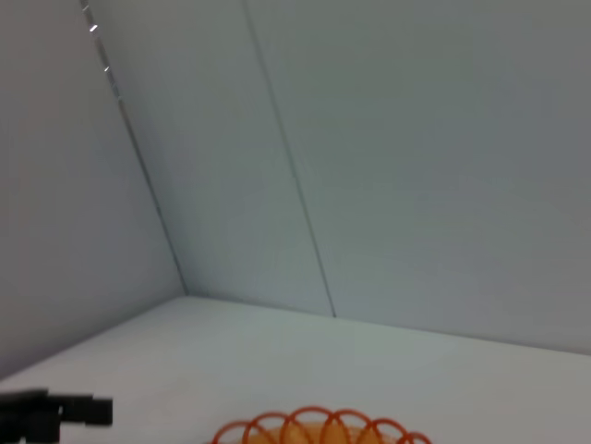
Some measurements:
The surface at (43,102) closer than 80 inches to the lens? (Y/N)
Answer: Y
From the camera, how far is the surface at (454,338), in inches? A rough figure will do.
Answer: 24
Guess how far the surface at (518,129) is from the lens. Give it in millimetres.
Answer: 479
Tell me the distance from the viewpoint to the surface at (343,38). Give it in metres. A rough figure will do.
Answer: 0.58
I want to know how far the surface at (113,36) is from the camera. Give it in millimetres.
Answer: 947
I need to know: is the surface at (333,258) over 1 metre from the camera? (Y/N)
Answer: N
